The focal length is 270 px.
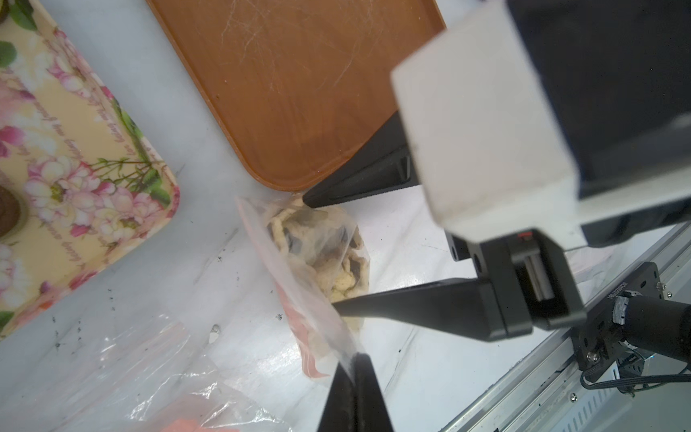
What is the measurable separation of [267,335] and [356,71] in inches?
8.22

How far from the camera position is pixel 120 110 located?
0.164 meters

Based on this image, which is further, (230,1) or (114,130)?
(230,1)

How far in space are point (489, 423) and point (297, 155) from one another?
0.312m

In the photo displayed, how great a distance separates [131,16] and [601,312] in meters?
0.539

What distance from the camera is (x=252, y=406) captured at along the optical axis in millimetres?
198

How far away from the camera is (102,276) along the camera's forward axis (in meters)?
0.172

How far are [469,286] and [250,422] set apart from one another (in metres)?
0.186

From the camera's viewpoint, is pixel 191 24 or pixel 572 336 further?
pixel 572 336

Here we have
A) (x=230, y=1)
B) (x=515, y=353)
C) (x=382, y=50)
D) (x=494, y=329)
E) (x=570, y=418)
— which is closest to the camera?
(x=494, y=329)

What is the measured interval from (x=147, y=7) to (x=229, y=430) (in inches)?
10.73

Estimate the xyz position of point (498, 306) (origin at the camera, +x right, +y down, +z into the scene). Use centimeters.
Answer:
(5.9, 3.2, 10.1)

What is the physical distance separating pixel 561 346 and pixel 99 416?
1.425 feet

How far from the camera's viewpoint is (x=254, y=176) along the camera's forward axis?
0.631ft

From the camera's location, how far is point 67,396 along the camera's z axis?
165 millimetres

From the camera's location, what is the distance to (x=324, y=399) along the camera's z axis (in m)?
0.215

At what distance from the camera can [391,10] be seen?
0.792 feet

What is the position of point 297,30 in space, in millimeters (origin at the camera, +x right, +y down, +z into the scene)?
(-36, -135, 213)

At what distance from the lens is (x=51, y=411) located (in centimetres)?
16.2

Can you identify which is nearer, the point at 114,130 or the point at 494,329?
the point at 494,329

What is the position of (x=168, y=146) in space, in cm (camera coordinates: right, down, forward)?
(-11.7, -4.3, 18.5)

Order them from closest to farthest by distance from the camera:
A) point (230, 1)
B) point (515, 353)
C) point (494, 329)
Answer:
point (494, 329)
point (230, 1)
point (515, 353)

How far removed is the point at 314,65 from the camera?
0.217 metres
